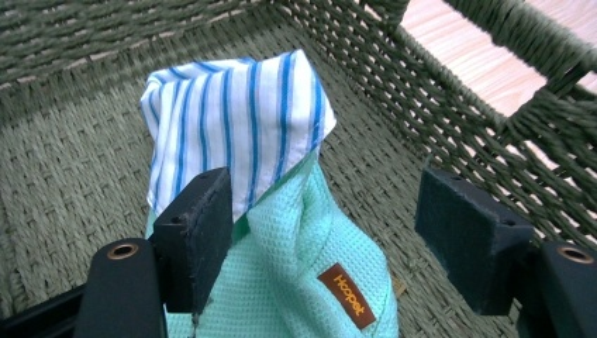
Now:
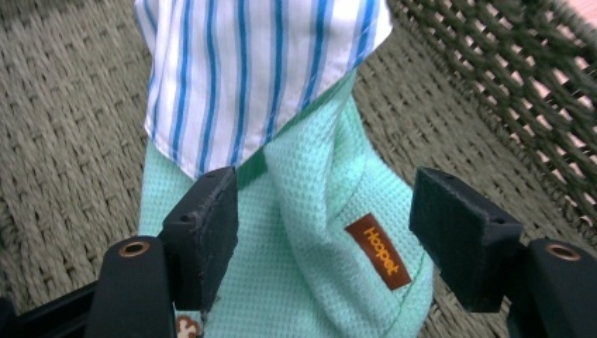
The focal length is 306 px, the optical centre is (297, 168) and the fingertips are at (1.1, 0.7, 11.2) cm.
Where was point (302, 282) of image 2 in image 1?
[284, 328]
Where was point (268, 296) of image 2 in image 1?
out of view
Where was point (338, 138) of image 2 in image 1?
[308, 201]
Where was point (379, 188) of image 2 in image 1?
[345, 240]
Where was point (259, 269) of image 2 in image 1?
[246, 319]
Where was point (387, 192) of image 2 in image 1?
[352, 243]
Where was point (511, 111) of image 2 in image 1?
[454, 168]
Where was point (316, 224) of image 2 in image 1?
[289, 274]
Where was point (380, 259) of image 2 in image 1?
[349, 302]
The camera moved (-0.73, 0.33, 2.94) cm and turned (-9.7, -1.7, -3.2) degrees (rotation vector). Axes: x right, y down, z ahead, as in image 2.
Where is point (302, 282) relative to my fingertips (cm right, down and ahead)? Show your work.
Match in image 1: (284, 328)
Lens distortion: small
Without the rotation = (284, 328) rotated by (9.7, 1.7, 3.2) degrees = (287, 266)
Shift in y = 266 - 282 = -16 px
Pixels from centre = 266 - 168 = 98 px
Depth = (focal length * move down - pixels from centre * move ahead) / shift = (306 * 0.33 - 98 * 2.94) / (-16) = (100.98 - 288.12) / (-16) = -187.14 / (-16) = 11.7 cm
Right of the camera = (x - centre x) * depth / focal length = (302 - 297) * 11.7 / 306 = 0.2 cm
Down from the camera = (y - centre y) * depth / focal length = (282 - 168) * 11.7 / 306 = 4.4 cm
From the fingertips = (right, down, depth) - fingertips = (0.2, 4.4, 11.7) - (1.1, 0.7, 11.2) = (-0.9, 3.7, 0.5) cm
Between the fingers? no
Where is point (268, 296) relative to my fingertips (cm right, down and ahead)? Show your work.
Match in image 1: out of view, so can't triangulate
Depth by eye: about 12.6 cm
Right of the camera = (x - centre x) * depth / focal length = (268 - 297) * 12.6 / 306 = -1.2 cm
Down from the camera = (y - centre y) * depth / focal length = (296 - 168) * 12.6 / 306 = 5.3 cm
From the fingertips = (right, down, depth) - fingertips = (-1.2, 5.3, 12.6) - (1.1, 0.7, 11.2) = (-2.3, 4.6, 1.4) cm
Between the fingers? no
